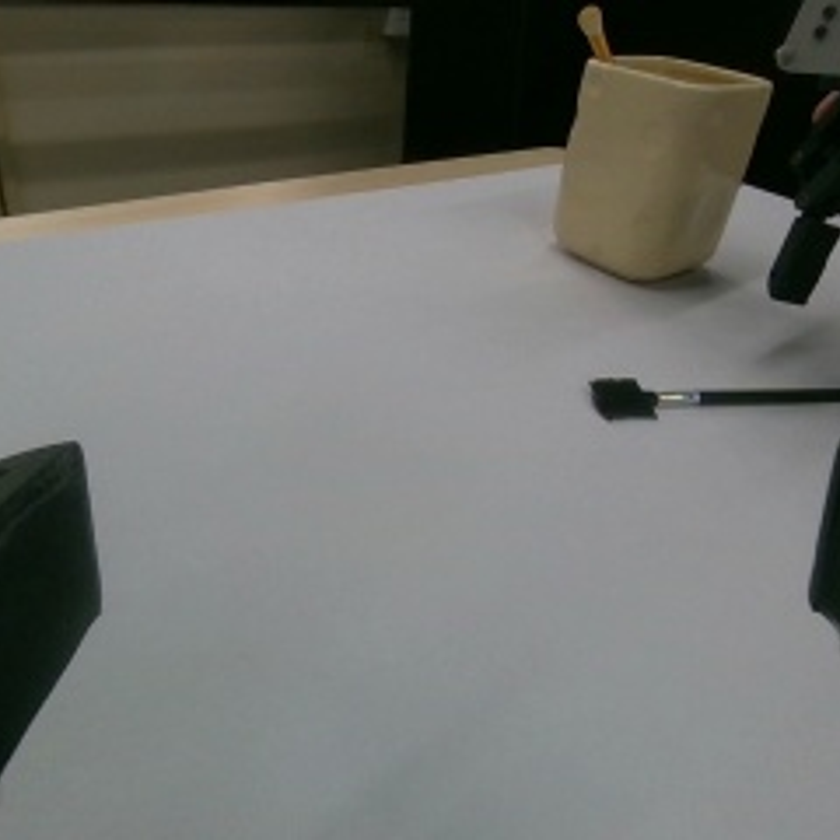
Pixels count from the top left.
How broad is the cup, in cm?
10
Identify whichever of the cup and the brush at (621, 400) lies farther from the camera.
cup
